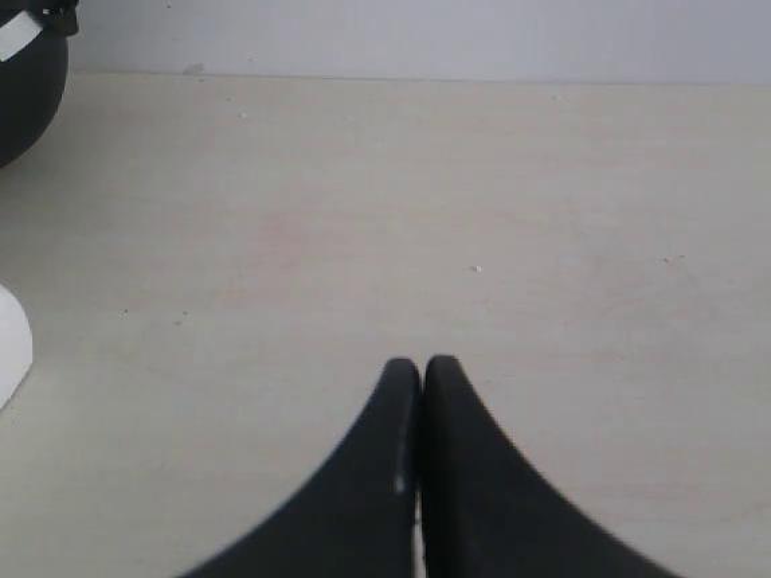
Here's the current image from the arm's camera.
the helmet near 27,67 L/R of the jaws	Left
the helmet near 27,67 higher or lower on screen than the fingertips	Higher
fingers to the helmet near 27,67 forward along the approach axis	32 centimeters
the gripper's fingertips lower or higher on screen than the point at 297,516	Higher
